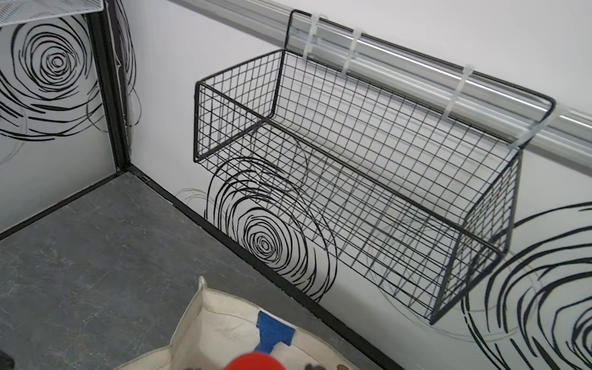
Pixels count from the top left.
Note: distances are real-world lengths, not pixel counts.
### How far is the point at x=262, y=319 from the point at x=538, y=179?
31.1 cm

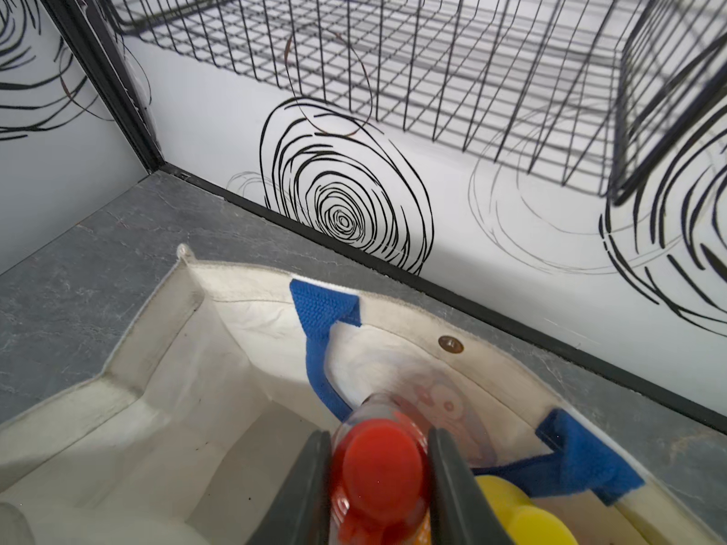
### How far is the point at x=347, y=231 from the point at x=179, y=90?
34.5 cm

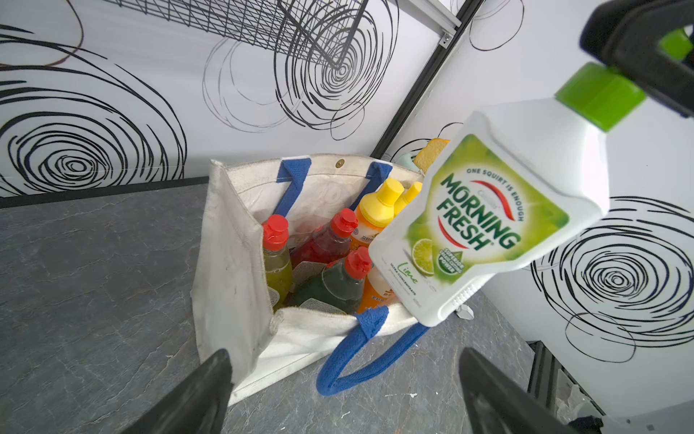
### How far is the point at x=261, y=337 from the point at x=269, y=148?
50.4 cm

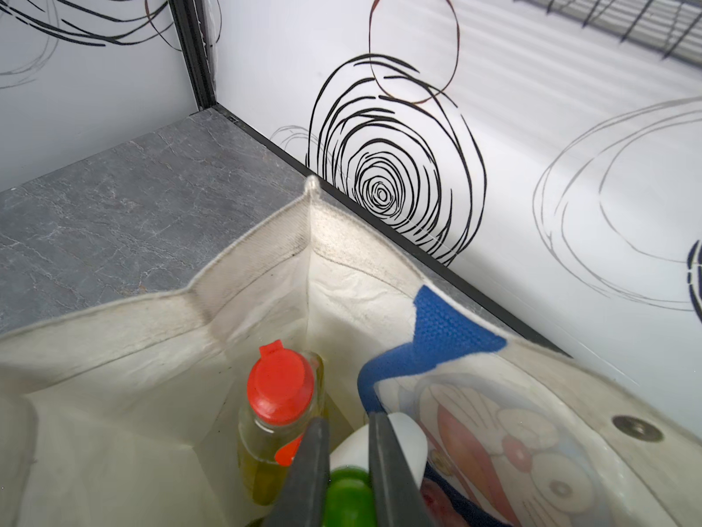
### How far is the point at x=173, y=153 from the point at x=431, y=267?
45.8 cm

